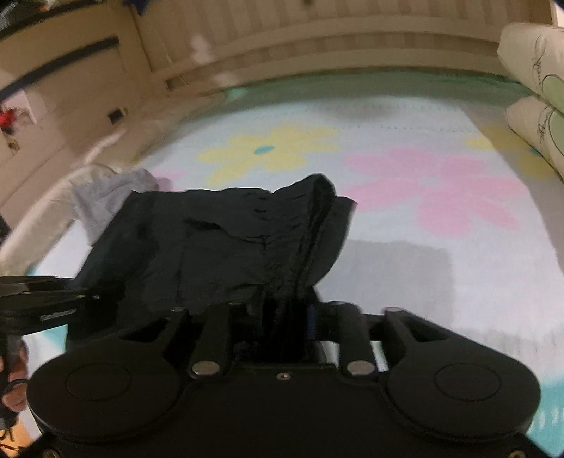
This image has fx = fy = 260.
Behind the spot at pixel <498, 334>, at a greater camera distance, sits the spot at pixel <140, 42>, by 0.788 metres.
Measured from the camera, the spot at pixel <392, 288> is 0.244 metres away.
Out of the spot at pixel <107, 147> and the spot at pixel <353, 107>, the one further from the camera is the spot at pixel <107, 147>.
